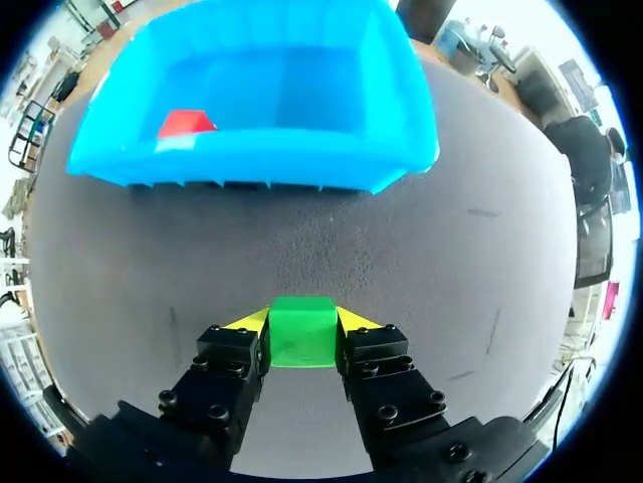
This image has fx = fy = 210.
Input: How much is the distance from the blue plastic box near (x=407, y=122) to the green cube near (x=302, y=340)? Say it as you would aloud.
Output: eleven centimetres
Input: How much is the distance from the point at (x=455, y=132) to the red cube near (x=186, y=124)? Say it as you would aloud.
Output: twenty-three centimetres
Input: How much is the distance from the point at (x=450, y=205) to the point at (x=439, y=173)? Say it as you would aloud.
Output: three centimetres
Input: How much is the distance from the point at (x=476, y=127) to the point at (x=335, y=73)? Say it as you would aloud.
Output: sixteen centimetres
